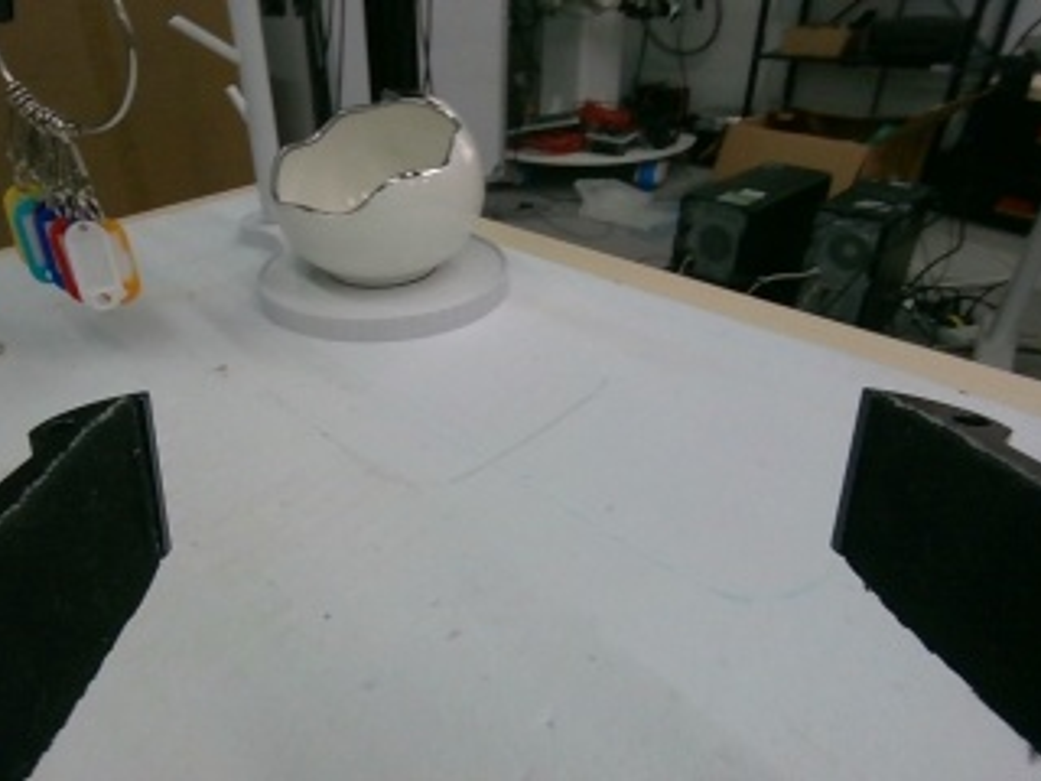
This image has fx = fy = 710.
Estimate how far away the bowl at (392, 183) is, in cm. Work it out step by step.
Real size ≈ 12.5 cm
Opposite edges: (287, 241), (473, 148)
Size in the image = √((473 - 287)² + (241 - 148)²) = 208 px
Depth = focal length · real size / size in the image = 710 · 12.5 / 208 = 42.7 cm
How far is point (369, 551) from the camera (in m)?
0.27
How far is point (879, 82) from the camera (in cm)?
260.3
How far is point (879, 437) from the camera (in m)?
0.09
